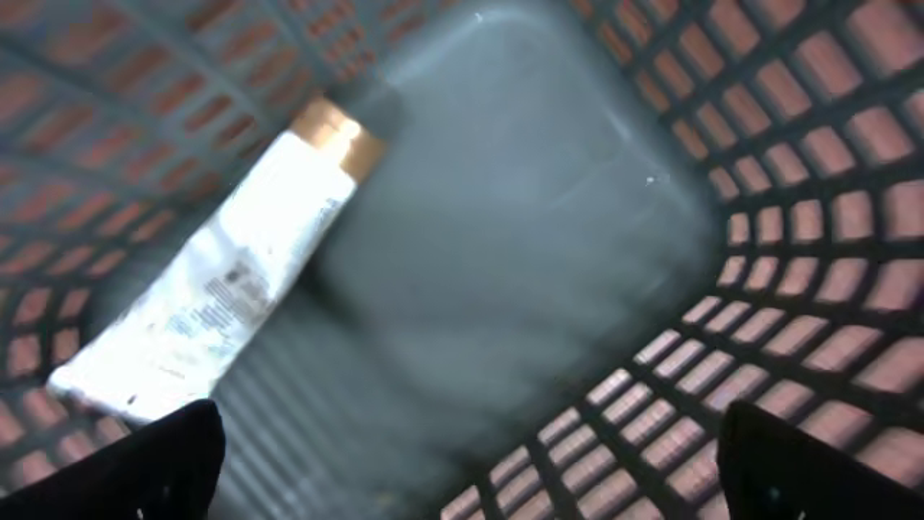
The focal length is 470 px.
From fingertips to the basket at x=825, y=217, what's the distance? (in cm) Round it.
21 cm
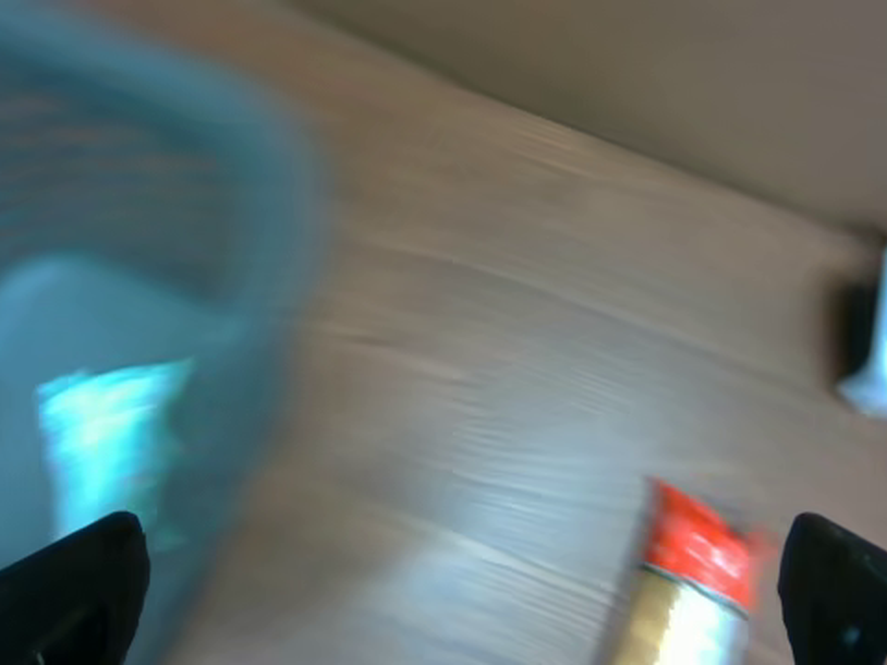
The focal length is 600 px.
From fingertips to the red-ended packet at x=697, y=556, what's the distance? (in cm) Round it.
40 cm
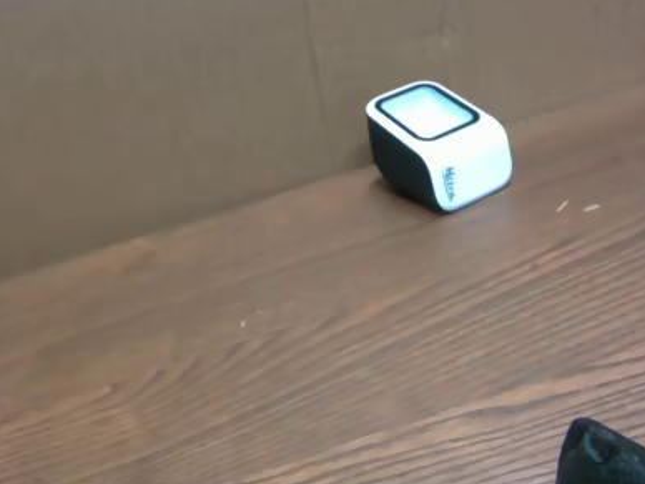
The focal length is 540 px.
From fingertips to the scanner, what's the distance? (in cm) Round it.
43 cm
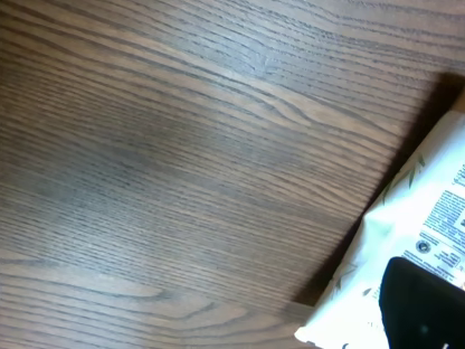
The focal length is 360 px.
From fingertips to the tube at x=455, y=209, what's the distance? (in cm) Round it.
20 cm
